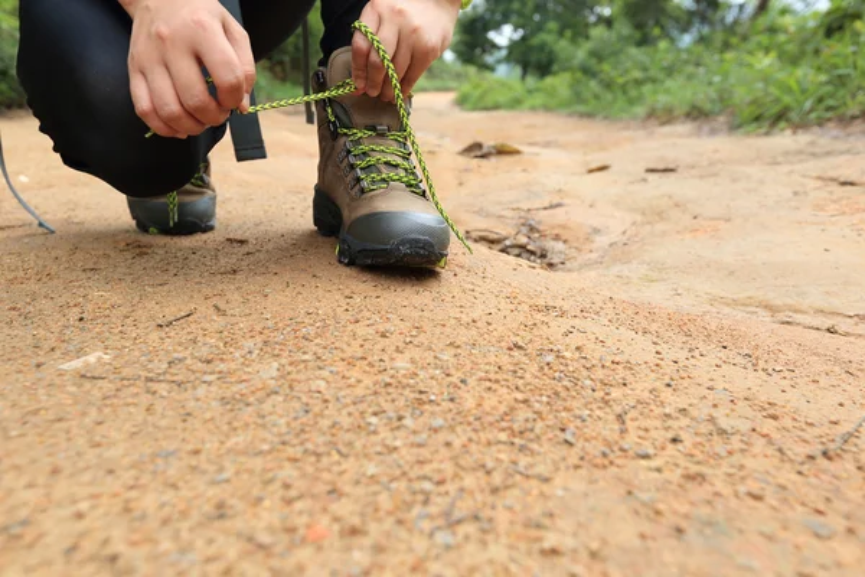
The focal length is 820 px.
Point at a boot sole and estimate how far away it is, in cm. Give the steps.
Position in the image: (372, 251)
Edge pixels: (313, 219), (443, 266)
Apparent size = sqrt((443 - 313)^2 + (266 - 219)^2) = 138 px
True size ≈ 11.6 cm
Depth = focal length * true size / apparent size = 820 * 11.6 / 138 = 68.9 cm
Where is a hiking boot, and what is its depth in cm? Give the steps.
Position in the image: (371, 181)
Edge pixels: (327, 65), (402, 264)
Apparent size = sqrt((402 - 327)^2 + (264 - 65)^2) = 213 px
True size ≈ 19.2 cm
Depth = focal length * true size / apparent size = 820 * 19.2 / 213 = 73.9 cm
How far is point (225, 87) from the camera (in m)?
0.569
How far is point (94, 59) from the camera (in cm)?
66.3
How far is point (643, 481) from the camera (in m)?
0.464
